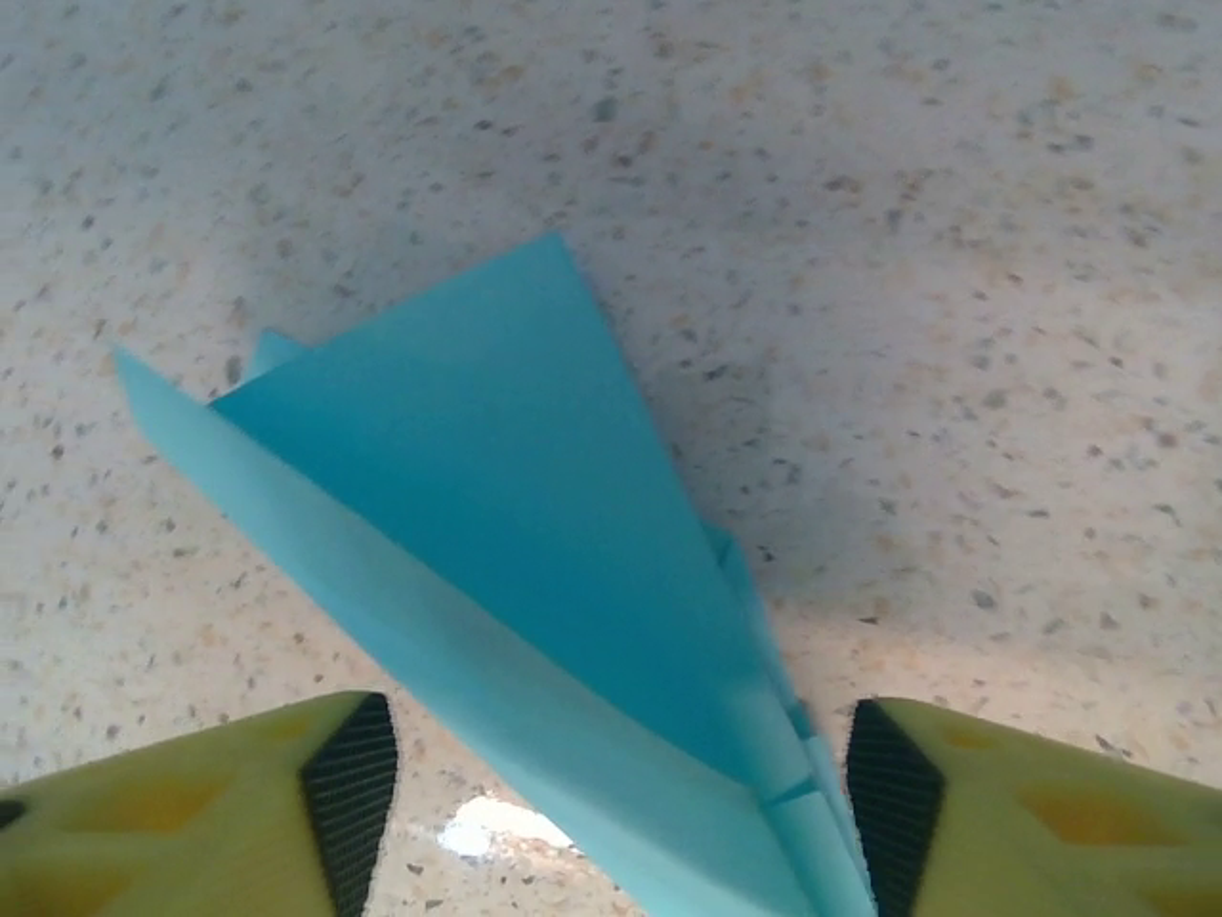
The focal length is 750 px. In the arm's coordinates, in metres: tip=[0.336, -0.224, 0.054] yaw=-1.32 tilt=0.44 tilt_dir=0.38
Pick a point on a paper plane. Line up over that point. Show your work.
Paper plane: at (518, 518)
Spot straight below the gripper: (633, 655)
Offset right in the picture ≈ -0.019 m
Offset up in the picture ≈ 0.022 m
Picture right, in the arm's axes = (cos(yaw), sin(yaw)) = (cos(-1.32), sin(-1.32)) = (0.248, -0.969)
Picture up, in the arm's axes = (-sin(yaw), cos(yaw)) = (0.969, 0.248)
Move = offset right × picture right + offset up × picture up = -0.019 × (0.248, -0.969) + 0.022 × (0.969, 0.248) = (0.017, 0.024) m
Target = tip + move = (0.336, -0.224) + (0.017, 0.024) = (0.353, -0.200) m
Distance to move = √(0.017² + 0.024²) = 0.029 m
Already lined up (within 0.02 m)? 0.029 ≥ 0.02, so no
